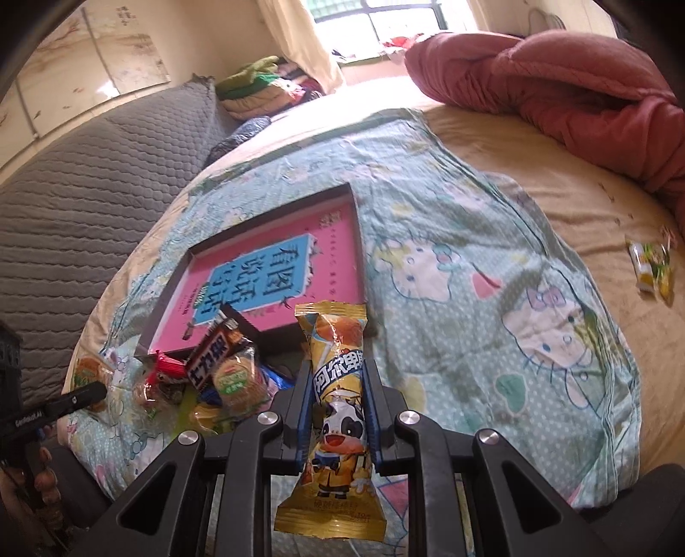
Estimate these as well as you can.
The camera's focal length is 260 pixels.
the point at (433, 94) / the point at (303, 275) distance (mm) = 722
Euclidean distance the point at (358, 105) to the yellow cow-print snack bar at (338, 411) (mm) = 1109
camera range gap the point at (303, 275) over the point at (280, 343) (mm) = 66
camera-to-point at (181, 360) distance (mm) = 233
